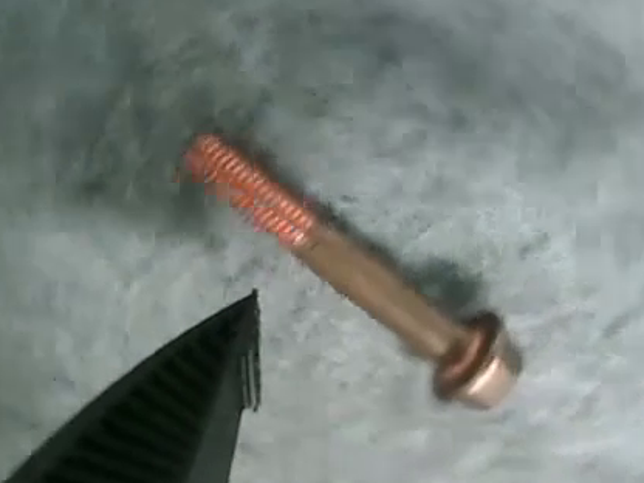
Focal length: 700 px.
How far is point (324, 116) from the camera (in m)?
0.130
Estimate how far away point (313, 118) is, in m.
0.130
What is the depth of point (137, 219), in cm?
13.4
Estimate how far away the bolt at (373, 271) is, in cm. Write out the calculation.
Actual span ≈ 7.0 cm
Endpoints: (225, 139), (507, 391)
Apparent span = √((507 − 225)² + (391 − 139)²) = 378 px
Distance = focal length × actual span / apparent span = 700 × 7.0 / 378 = 13.0 cm
